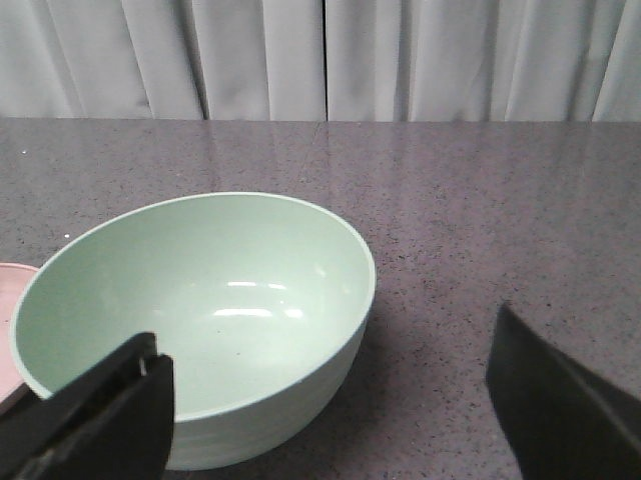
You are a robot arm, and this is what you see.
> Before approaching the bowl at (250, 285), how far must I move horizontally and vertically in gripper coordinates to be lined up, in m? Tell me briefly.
Shift 0.056 m to the left and 0.104 m down.
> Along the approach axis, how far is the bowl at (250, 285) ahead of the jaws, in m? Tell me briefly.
0.242 m forward.
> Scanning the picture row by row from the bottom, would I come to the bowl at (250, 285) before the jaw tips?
No.
